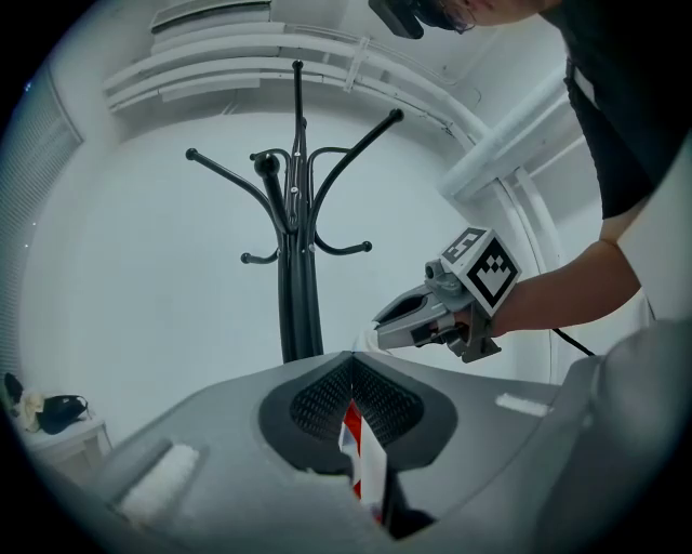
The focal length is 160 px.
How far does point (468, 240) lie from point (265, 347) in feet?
1.992

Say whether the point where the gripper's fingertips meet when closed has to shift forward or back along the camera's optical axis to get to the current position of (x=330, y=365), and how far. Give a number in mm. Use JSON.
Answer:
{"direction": "back", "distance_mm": 21}

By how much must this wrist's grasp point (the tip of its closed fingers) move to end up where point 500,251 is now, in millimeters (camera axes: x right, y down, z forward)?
(155, -77, 29)

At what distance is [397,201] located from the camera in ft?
2.846

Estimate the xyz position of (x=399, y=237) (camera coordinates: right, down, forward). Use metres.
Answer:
(0.255, -0.182, 0.793)

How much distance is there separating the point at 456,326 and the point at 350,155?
26.5 centimetres

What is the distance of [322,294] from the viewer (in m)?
0.604

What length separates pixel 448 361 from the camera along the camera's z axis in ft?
2.238

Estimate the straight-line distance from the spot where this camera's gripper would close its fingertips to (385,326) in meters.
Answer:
0.088

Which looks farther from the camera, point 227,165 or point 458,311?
point 227,165

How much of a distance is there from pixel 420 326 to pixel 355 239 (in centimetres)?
58.8

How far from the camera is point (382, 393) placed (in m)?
0.075

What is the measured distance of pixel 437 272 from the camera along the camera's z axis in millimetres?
199

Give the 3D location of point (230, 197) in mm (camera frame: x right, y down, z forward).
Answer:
(-517, -335, 590)

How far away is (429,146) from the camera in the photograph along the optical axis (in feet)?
4.209

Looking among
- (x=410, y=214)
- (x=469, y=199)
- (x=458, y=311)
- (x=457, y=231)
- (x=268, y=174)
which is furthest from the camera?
(x=469, y=199)

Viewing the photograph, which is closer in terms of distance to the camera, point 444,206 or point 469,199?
point 444,206

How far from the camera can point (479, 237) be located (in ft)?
0.484

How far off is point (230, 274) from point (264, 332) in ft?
0.798

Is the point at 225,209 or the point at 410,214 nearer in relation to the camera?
the point at 225,209

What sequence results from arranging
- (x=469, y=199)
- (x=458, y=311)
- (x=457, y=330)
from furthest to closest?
1. (x=469, y=199)
2. (x=457, y=330)
3. (x=458, y=311)

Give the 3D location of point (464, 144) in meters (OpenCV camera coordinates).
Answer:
(0.942, -1.056, 0.959)

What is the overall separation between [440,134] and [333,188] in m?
1.556

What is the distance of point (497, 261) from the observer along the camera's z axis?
139 millimetres

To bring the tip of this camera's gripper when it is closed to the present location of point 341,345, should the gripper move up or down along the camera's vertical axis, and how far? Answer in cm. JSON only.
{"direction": "down", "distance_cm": 21.1}

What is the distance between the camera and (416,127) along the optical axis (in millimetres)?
1364

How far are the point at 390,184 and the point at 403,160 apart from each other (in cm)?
35.9
